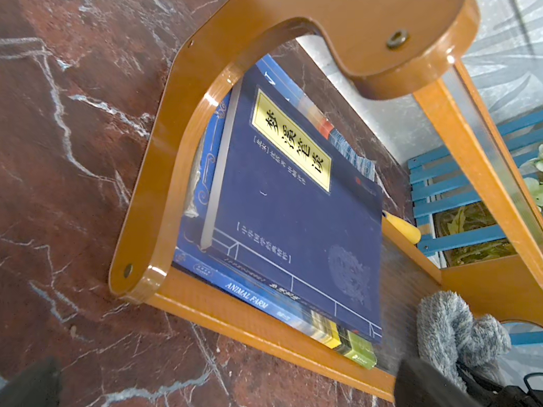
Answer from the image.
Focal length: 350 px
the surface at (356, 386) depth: 295 mm
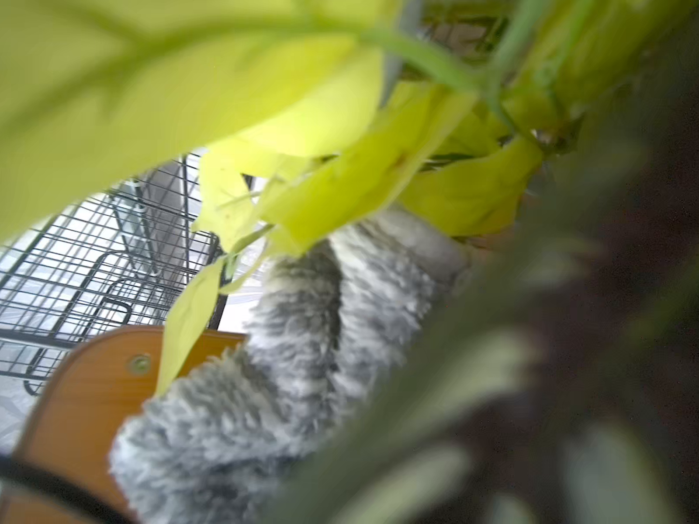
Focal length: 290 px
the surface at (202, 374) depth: 84 mm
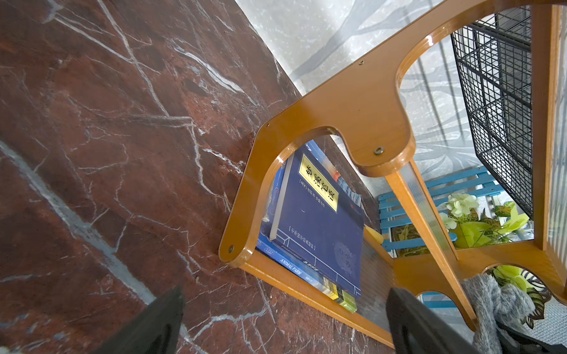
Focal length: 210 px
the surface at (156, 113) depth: 196 mm
